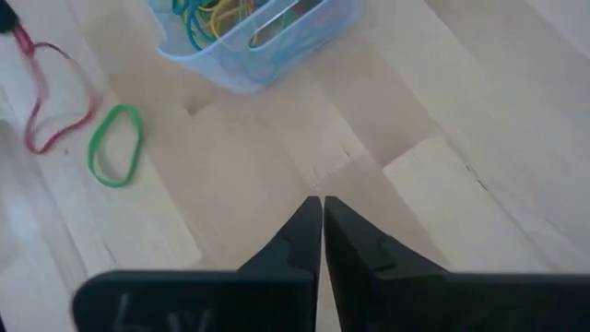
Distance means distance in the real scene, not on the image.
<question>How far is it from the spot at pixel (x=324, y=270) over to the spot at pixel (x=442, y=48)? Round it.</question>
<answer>roughly 17 cm</answer>
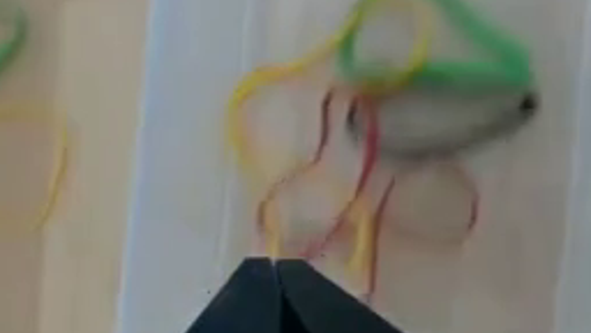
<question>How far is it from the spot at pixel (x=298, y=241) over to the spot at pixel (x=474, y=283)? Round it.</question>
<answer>roughly 6 cm</answer>
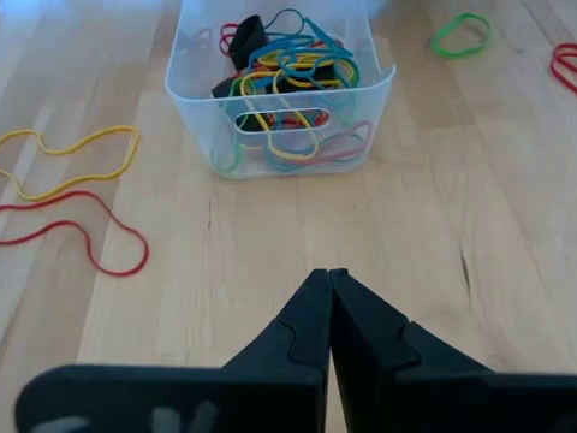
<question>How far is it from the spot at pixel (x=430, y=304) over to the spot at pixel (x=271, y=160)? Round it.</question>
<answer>roughly 14 cm</answer>
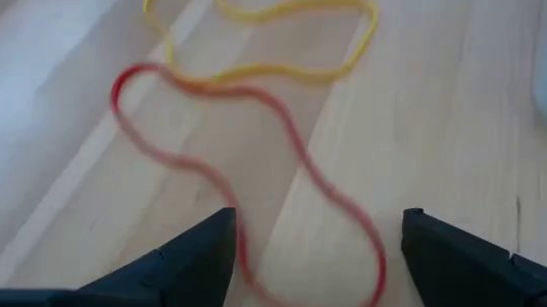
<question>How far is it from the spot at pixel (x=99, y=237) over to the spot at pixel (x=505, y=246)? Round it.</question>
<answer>roughly 13 cm</answer>
